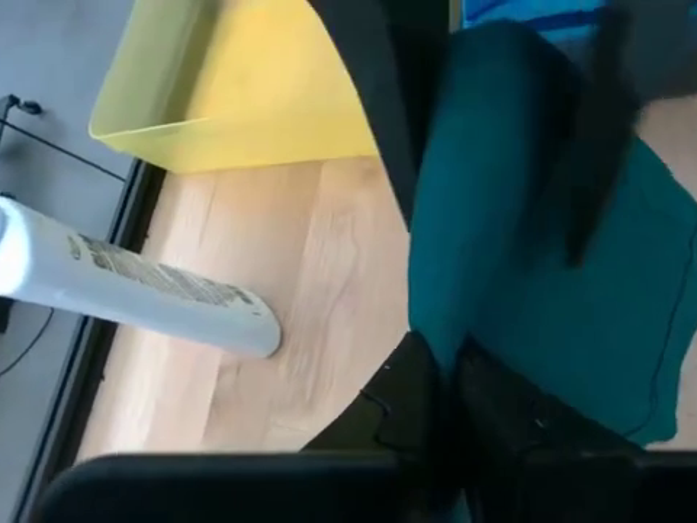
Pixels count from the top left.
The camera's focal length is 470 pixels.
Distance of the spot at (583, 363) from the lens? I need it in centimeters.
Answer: Approximately 12.8 cm
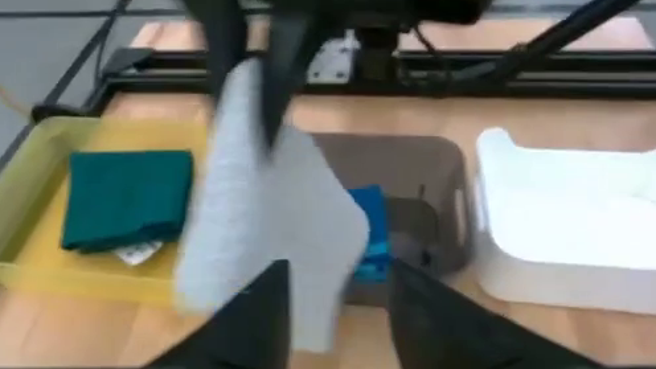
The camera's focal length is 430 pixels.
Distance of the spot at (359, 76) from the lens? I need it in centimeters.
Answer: Approximately 55.3 cm
